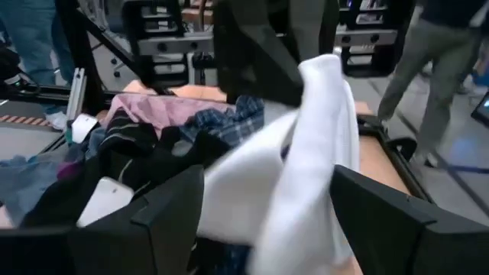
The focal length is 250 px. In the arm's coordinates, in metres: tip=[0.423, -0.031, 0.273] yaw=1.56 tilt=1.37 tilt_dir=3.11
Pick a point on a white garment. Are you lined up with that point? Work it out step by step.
White garment: pixel (306, 145)
Where the gripper would land if it went straight down: (268, 179)
Offset right in the image ≈ 0.013 m
Offset up in the image ≈ 0.000 m
Image right, in the arm's axes = (cos(yaw), sin(yaw)) = (cos(1.56), sin(1.56)) = (0.011, 1.000)
Image up, in the arm's axes = (-sin(yaw), cos(yaw)) = (-1.000, 0.011)
Move = offset right · image right + offset up · image up = 0.013 · (0.011, 1.000) + 0.000 · (-1.000, 0.011) = (0.000, 0.013) m
Target = tip + move = (0.423, -0.031) + (0.000, 0.013) = (0.423, -0.018) m
Length of the move = √(0.000² + 0.013²) = 0.013 m
Lined up (within 0.02 m)? 0.013 < 0.02, so yes
